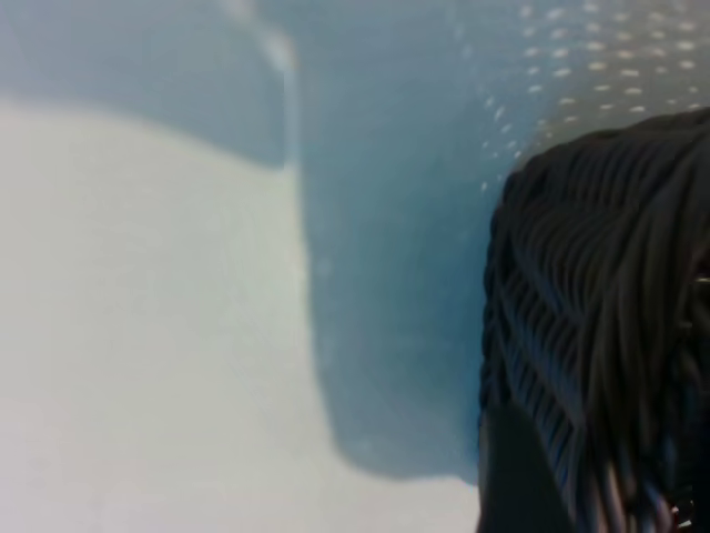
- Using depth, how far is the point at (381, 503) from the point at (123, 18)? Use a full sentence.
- The 3D distance between the point at (381, 503) and the point at (123, 18) comes to 194 mm.
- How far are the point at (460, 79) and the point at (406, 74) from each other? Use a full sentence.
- The estimated distance from the point at (406, 74) to the point at (460, 79) is 16 mm.
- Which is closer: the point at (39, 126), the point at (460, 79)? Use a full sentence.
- From the camera's viewpoint, the closer of the point at (39, 126) and the point at (460, 79) is the point at (39, 126).
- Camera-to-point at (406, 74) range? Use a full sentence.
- Measured from the camera, the point at (406, 74) is 152 mm away.
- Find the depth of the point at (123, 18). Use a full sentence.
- The image puts the point at (123, 18) at a depth of 124 mm.
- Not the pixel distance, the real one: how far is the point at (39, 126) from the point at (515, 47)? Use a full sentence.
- The distance from the point at (39, 126) to the point at (515, 47) is 121 mm.
